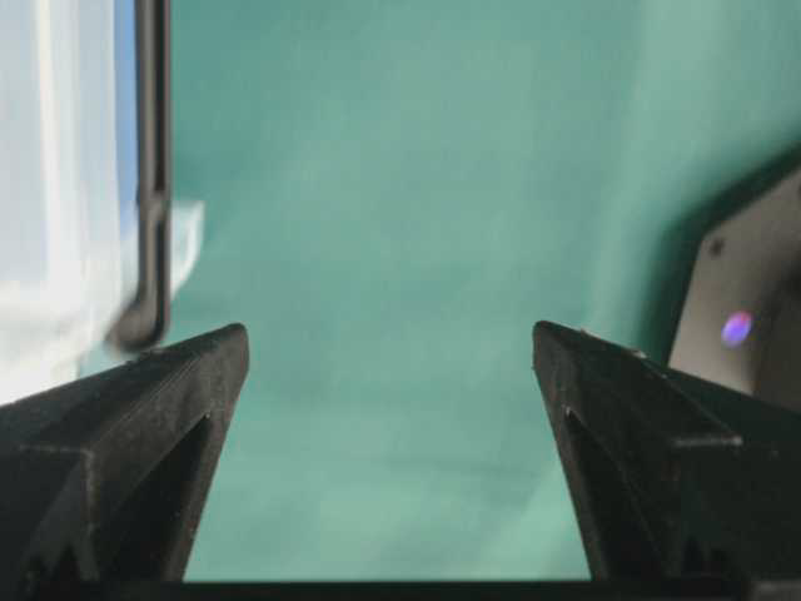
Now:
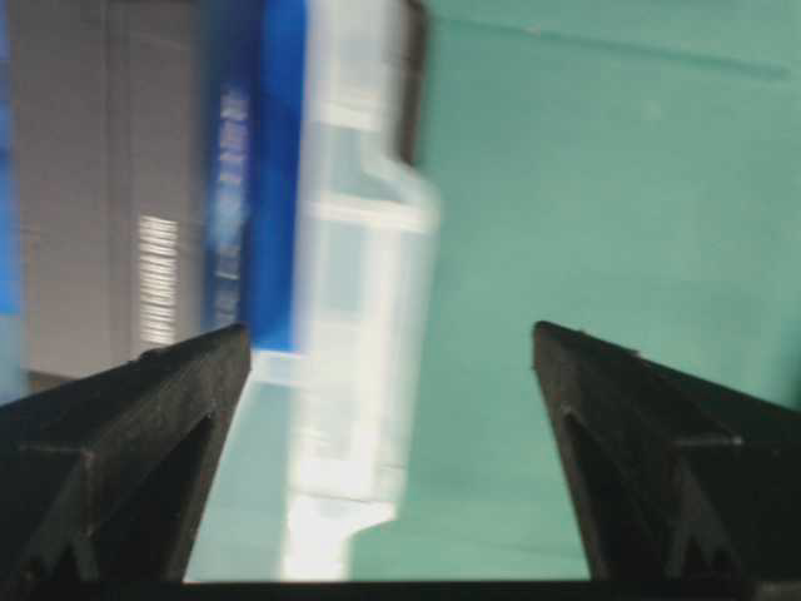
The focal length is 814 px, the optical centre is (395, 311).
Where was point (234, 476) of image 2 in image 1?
hidden
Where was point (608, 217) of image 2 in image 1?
[440, 95]
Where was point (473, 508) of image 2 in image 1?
[338, 422]
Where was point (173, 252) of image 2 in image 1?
out of view
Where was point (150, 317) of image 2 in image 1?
out of view
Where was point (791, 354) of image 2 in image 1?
[642, 236]
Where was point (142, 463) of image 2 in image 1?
on the gripper
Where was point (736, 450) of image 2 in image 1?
on the gripper
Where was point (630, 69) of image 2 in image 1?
out of view
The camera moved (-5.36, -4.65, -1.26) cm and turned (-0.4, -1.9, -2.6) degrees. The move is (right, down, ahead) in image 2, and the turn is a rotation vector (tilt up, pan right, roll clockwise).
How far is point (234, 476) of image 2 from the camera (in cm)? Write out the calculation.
Match in image 1: hidden, so can't triangulate
Depth: about 39.1 cm
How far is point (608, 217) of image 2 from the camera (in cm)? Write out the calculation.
Match in image 1: (440, 95)
Lens distortion: small
With the camera's turn undone = (440, 95) rotated by (0.4, 1.9, 2.6) degrees = (477, 91)
Parallax in x = 477 - 608 = -131 px
Pixels from centre = 477 - 395 = 82 px
Depth = (focal length * move right - pixels from centre * move ahead) / parallax = (814 * (-5.36) - 82 * (-1.26)) / (-131) = (-4363.04 - (-103.32)) / (-131) = -4259.72 / (-131) = 32.5 cm
